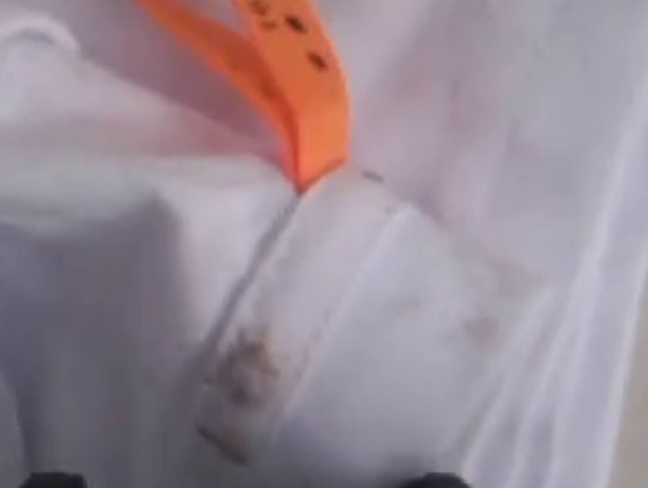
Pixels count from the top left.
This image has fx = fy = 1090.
Query: I'd like the distance from the camera to point [470, 27]. Tell me briefly.
Result: Somewhere near 0.143 metres.
Query: what depth is point [357, 406] at
Tell me briefly.
Result: Estimated at 0.123 metres.
Query: What depth would a depth sensor at the camera report for point [535, 23]? Tell me briefly.
Result: I'd estimate 0.141 metres.
Query: depth from camera for point [450, 228]
Tell me briefly.
Result: Approximately 0.140 metres.
Query: how far is point [450, 228] from point [444, 141] in real life
Tell me briefly.
Result: approx 0.011 metres
Query: How far away does point [444, 141] sit from the point where this was shot? Tell me briefly.
Result: Its depth is about 0.142 metres.
